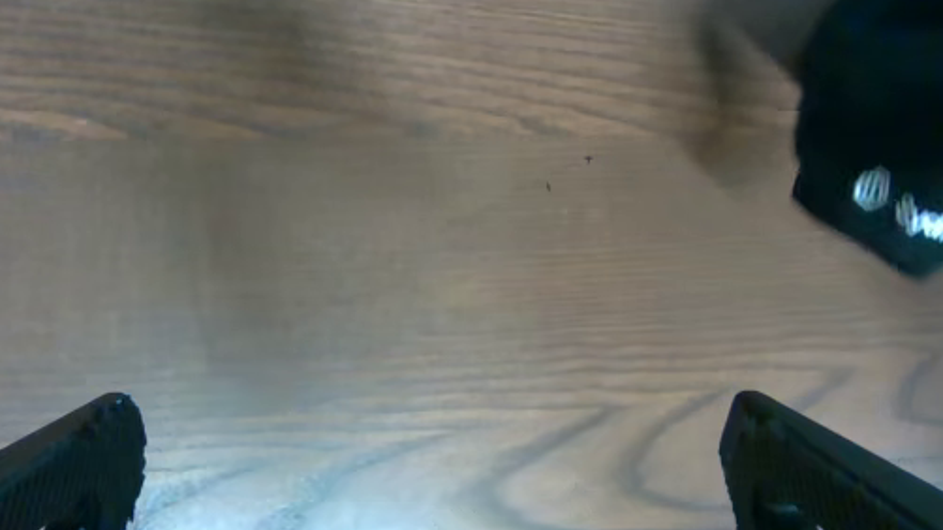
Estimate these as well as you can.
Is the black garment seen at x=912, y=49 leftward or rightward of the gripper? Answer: Right, I think.
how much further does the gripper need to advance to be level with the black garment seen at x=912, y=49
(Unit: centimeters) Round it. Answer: The black garment seen at x=912, y=49: 23cm.
